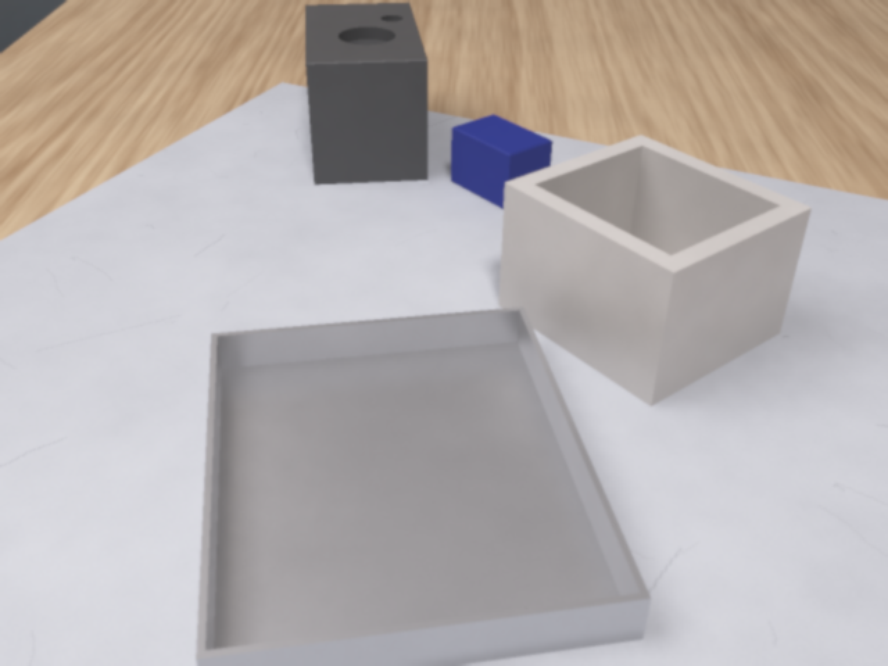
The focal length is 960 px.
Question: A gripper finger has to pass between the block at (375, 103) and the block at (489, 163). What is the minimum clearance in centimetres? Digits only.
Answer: 1

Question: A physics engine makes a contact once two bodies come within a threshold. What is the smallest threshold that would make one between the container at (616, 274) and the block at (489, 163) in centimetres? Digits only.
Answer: 6

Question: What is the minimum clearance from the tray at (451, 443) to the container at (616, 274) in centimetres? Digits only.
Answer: 1

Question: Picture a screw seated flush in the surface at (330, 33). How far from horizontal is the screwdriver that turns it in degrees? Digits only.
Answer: 89

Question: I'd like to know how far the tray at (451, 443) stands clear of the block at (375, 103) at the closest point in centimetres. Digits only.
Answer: 14

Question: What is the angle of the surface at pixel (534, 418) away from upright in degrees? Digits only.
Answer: 90

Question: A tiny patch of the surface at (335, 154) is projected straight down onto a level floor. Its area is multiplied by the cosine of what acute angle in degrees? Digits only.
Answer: 90

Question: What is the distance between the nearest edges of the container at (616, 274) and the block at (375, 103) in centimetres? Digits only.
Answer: 10

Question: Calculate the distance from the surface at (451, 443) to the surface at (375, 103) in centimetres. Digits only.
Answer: 20

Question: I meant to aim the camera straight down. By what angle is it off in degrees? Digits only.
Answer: 55

